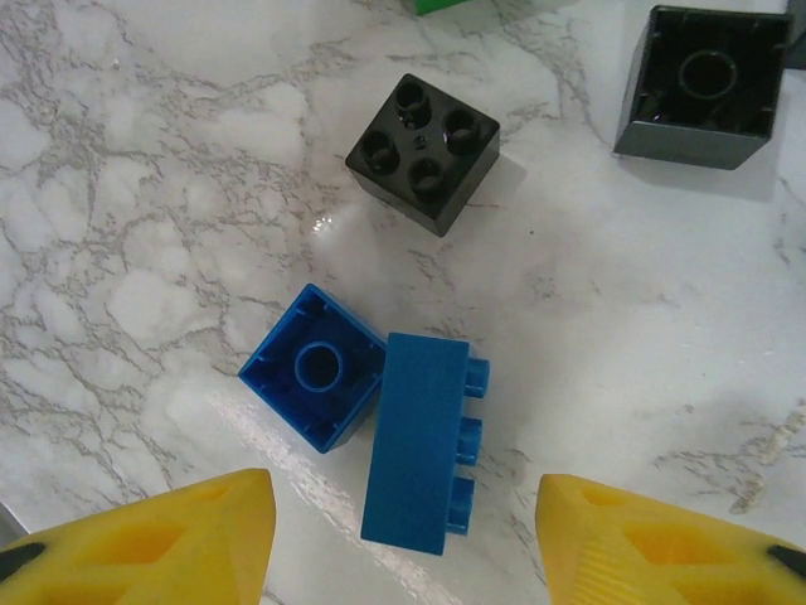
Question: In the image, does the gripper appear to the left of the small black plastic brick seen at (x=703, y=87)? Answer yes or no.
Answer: yes

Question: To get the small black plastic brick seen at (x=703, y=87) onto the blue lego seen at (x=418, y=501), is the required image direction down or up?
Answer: down

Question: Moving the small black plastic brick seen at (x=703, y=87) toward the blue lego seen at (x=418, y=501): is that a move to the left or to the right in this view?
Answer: left

